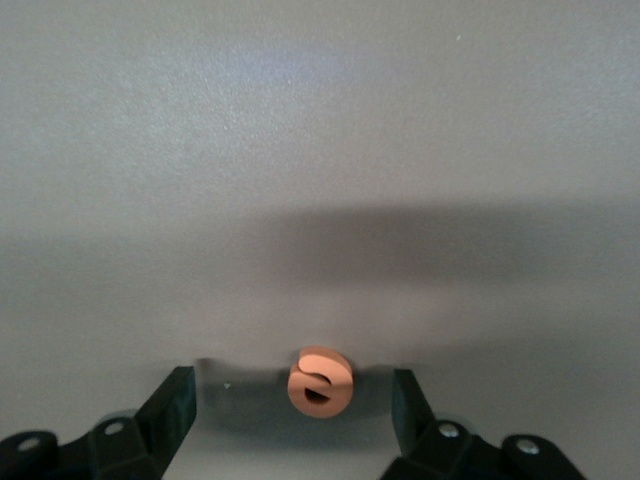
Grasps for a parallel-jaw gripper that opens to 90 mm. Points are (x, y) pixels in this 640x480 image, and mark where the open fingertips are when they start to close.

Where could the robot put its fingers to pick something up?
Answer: [[264, 372], [381, 388]]

